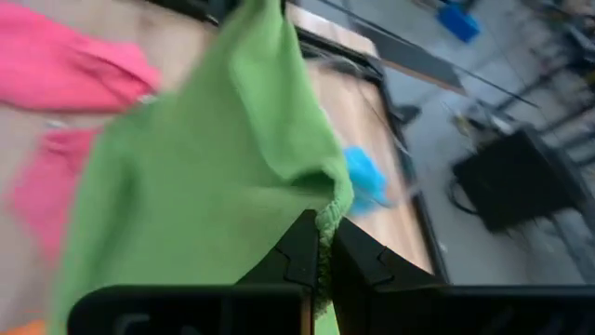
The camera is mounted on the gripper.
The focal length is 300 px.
1. Camera-to-spot at pixel x=479, y=78 range? Roughly is fine.
Around 3.6 m
2. Camera-to-spot at pixel x=567, y=168 range? Roughly is fine.
Around 2.0 m
3. Camera-to-spot at pixel x=398, y=126 range? Roughly is fine.
Around 0.7 m
4. Camera-to-spot at pixel x=529, y=234 range? Roughly is fine.
Around 2.4 m
5. Camera-to-spot at pixel x=575, y=171 range? Roughly is fine.
Around 2.0 m
6. Camera-to-spot at pixel x=485, y=171 range? Roughly is fine.
Around 2.1 m
